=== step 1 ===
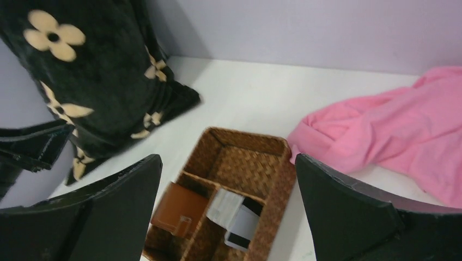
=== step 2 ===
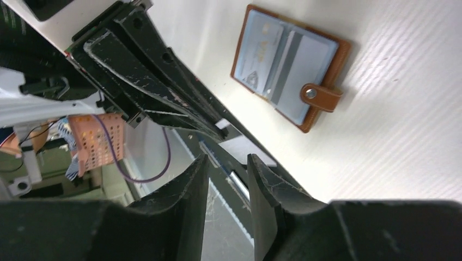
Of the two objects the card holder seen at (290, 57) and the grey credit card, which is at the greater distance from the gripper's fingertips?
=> the grey credit card
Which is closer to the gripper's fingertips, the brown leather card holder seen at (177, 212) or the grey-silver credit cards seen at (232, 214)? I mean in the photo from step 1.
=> the grey-silver credit cards
